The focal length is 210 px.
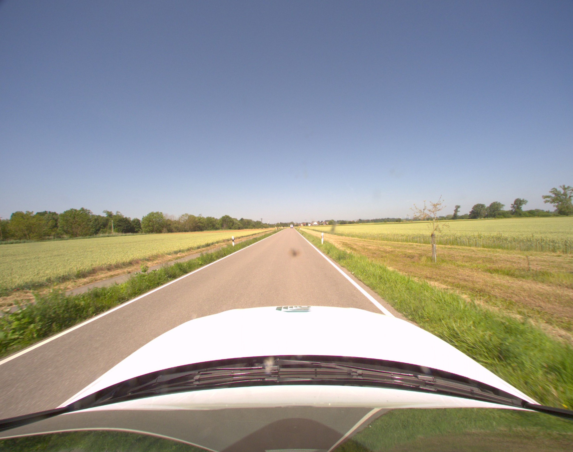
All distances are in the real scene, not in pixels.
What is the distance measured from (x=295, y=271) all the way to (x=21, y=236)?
119813 millimetres

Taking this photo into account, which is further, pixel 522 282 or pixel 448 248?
pixel 448 248

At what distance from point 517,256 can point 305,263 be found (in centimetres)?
1204

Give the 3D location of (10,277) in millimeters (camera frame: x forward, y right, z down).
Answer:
(8860, -11570, 2144)

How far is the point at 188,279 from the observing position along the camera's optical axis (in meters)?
7.04

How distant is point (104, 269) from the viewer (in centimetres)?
1094

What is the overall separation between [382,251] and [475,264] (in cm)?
690

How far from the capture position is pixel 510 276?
7752 mm

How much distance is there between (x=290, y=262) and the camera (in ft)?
29.4

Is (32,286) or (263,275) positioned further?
(32,286)

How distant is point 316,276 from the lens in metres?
6.64

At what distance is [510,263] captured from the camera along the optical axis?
9.87 metres

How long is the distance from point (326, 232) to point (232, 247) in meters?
37.6

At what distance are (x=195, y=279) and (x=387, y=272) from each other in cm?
585

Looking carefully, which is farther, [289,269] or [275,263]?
[275,263]

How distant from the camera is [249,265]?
883cm

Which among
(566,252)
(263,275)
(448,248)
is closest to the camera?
(263,275)

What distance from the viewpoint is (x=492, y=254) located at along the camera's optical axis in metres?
12.3

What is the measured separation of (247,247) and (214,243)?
32.7 ft

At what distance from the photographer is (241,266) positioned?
350 inches

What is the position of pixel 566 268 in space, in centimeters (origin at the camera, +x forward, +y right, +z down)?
(833, 1074, 168)

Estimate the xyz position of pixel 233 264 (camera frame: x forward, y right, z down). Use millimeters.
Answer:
(9307, -2461, 1708)

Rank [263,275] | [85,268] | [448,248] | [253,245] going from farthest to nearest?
[253,245] → [448,248] → [85,268] → [263,275]
